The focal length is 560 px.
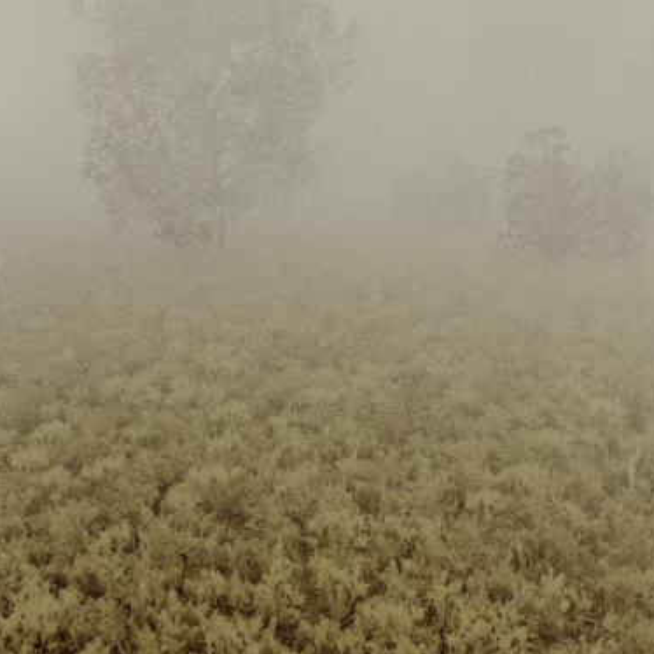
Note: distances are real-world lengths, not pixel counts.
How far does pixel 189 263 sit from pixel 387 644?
18.5 m

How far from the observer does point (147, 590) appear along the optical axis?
541cm

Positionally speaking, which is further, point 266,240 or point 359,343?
point 266,240

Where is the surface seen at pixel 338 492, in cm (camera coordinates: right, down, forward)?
(9, 190, 649)

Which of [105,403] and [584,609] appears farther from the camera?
[105,403]

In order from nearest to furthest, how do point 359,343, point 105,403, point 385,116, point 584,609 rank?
point 584,609 → point 105,403 → point 359,343 → point 385,116

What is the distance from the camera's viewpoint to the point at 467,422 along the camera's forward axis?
29.5ft

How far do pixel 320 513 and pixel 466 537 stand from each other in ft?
5.10

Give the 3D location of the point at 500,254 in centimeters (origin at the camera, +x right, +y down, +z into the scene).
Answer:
(676, -288, 2371)

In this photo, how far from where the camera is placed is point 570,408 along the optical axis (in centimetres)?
948

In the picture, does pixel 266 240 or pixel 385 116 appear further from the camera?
pixel 385 116

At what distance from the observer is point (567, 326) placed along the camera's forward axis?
547 inches

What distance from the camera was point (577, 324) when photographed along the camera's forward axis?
1402cm

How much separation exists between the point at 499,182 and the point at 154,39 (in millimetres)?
19354

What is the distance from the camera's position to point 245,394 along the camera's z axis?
32.7ft

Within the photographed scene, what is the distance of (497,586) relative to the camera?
19.2ft

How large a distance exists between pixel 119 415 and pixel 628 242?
20.2m

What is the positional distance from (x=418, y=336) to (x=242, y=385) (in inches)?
189

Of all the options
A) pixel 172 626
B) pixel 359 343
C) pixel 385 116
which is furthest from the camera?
pixel 385 116

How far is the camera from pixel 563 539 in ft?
21.1
